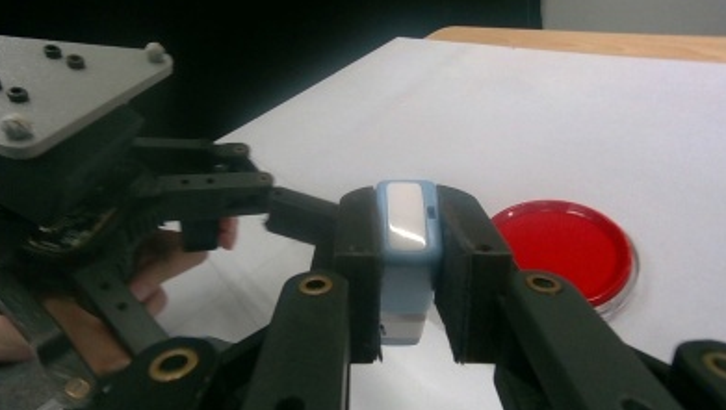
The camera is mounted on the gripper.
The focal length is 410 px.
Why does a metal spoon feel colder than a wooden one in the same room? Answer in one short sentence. Metal conducts heat away from your hand faster than wood does.
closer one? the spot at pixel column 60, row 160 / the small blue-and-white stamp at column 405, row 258 small blue-and-white stamp at column 405, row 258
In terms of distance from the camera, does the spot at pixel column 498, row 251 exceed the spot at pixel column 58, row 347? no
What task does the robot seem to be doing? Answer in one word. Stamping
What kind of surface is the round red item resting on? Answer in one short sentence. It is resting on a flat white surface that looks like a large sheet of paper.
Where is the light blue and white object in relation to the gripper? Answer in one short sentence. It is held between the gripper's two black fingers.
